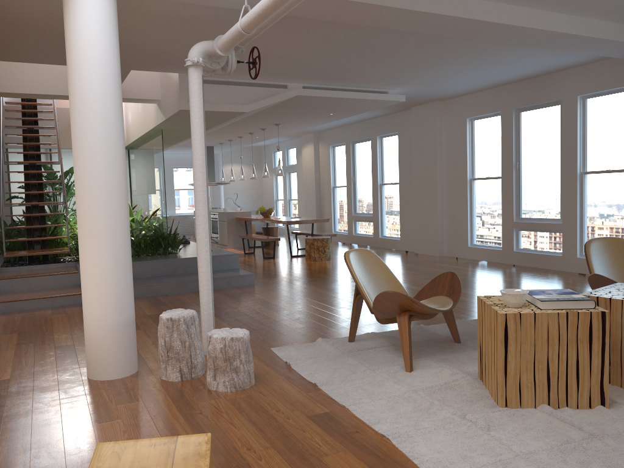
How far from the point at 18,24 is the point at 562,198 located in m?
6.67

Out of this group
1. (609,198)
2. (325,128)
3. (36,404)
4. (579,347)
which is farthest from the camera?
(325,128)

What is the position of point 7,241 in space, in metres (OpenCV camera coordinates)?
(-4.15, 0.10, 7.35)

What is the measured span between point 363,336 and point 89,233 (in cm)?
222

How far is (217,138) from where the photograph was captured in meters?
12.5

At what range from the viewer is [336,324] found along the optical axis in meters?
4.83

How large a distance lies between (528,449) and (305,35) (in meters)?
4.19

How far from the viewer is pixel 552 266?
7.58 metres

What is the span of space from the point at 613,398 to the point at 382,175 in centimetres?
874

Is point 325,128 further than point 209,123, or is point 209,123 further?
point 325,128

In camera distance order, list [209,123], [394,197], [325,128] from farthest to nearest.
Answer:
[325,128]
[394,197]
[209,123]

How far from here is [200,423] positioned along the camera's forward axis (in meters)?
2.81

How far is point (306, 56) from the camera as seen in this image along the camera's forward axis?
6.04 meters

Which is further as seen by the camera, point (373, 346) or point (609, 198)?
point (609, 198)

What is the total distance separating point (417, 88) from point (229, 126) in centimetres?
391

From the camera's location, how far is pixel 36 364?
394 cm

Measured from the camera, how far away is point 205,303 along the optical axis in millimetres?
3977

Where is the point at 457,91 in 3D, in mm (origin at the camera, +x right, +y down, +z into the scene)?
(2293, -2245, 8525)

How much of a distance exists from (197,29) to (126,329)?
2859mm

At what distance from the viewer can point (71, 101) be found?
11.3 ft

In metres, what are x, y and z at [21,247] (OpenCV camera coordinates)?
(-4.13, 0.19, 7.68)

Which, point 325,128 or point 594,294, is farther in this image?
point 325,128

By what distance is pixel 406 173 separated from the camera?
34.3ft
